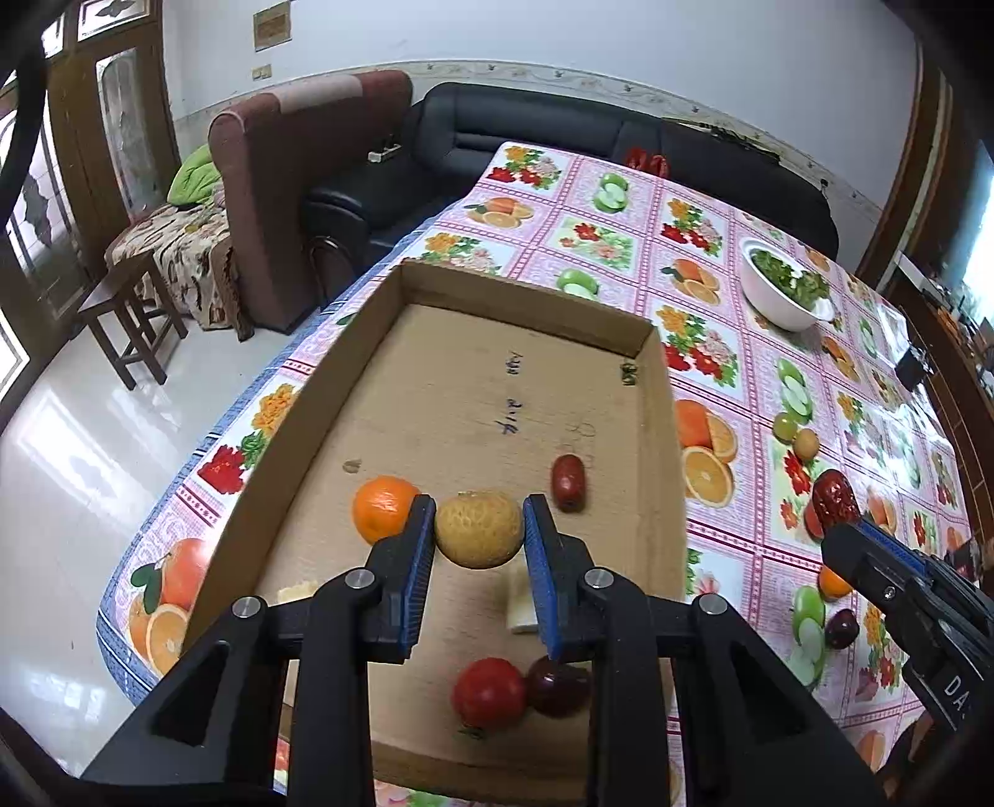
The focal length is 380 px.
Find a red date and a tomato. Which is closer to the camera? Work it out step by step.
Red date: at (567, 469), depth ≈ 19.9 cm
Tomato: at (488, 693), depth ≈ 11.8 cm
Compare the depths: 11.8 < 19.9
Answer: tomato
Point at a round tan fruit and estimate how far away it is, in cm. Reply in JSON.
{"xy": [478, 527], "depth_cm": 10.9}
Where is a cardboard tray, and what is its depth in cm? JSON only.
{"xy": [412, 390], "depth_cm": 24.6}
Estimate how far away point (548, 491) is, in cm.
20.9
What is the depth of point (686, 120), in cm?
107.1
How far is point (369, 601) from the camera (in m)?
0.074
